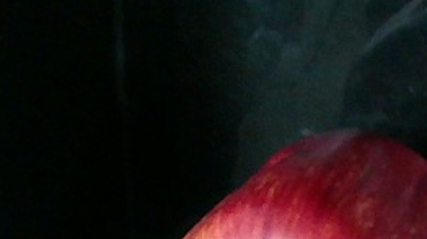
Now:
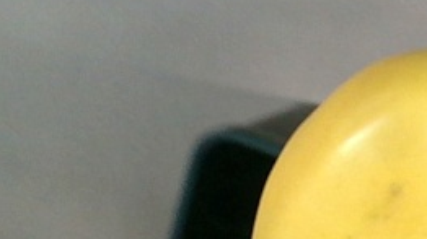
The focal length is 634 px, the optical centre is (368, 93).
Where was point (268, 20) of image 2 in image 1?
out of view
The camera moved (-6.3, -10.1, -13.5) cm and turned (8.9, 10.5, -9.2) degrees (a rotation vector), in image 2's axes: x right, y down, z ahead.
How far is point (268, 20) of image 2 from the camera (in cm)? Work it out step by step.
Same point in image 1: out of view, so can't triangulate
Depth ≈ 32.0 cm
